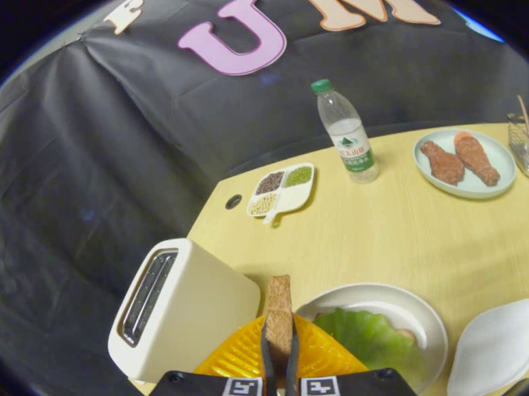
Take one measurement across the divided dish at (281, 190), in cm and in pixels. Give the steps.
Physical size: about 17.9 cm
Edge pixels: (246, 210), (315, 174)
Size in pixels = sqrt((315 - 246)^2 + (210 - 174)^2) = 78 px
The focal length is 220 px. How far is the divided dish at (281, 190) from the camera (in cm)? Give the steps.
Distance = focal length * physical size / size in pixels = 220 * 17.9 / 78 = 50.5 cm
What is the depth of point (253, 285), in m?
0.312
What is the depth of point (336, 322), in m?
0.232
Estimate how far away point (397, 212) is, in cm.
32.1
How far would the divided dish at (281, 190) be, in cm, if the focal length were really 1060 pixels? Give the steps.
Distance = focal length * physical size / size in pixels = 1060 * 17.9 / 78 = 243.3 cm
